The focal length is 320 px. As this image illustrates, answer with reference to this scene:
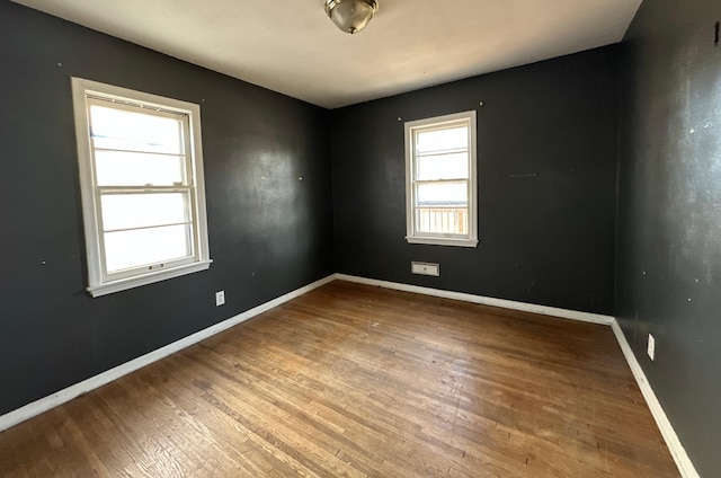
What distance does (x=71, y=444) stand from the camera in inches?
68.7

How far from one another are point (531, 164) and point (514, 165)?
0.16 meters

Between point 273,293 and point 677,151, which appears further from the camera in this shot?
point 273,293

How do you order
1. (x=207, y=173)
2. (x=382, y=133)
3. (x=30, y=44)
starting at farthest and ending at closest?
1. (x=382, y=133)
2. (x=207, y=173)
3. (x=30, y=44)

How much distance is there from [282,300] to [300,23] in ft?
9.39

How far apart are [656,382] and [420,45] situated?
2.83 m

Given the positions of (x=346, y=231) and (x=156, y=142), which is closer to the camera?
(x=156, y=142)

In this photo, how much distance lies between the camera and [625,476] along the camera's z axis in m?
1.43

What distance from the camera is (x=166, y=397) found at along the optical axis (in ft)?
7.00

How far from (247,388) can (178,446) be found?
55cm

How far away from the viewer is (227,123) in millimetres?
3162

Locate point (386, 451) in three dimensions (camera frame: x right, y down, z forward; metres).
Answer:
(0.13, 1.08, 1.62)

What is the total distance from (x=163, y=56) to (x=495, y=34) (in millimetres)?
2694

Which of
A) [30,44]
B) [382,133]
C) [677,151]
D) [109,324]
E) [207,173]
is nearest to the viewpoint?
[677,151]

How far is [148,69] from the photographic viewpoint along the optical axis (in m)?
2.54

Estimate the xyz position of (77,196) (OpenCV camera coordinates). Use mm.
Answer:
(-1939, -289, 2180)

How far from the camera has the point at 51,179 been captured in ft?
6.76

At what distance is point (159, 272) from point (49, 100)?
1.35 meters

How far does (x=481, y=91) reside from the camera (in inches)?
135

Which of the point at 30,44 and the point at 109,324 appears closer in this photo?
the point at 30,44

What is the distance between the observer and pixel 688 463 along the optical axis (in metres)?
1.41

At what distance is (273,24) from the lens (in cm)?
224

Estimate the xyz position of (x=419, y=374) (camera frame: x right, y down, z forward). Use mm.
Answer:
(428, 982, 2305)
